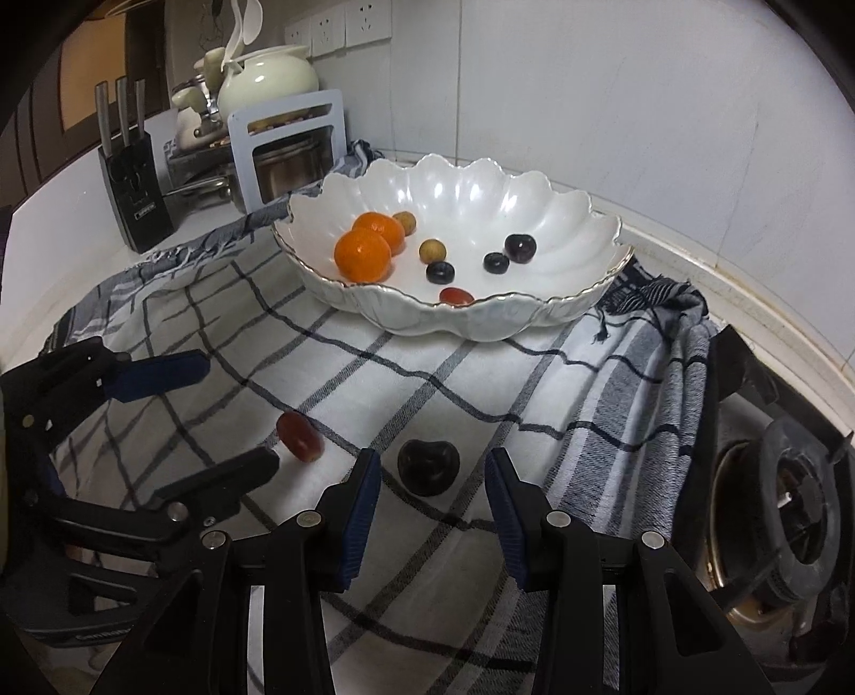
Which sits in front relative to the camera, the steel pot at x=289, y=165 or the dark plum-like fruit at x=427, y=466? dark plum-like fruit
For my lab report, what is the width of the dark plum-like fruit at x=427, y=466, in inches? 1.1
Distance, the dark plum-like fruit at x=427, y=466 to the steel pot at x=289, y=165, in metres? 0.445
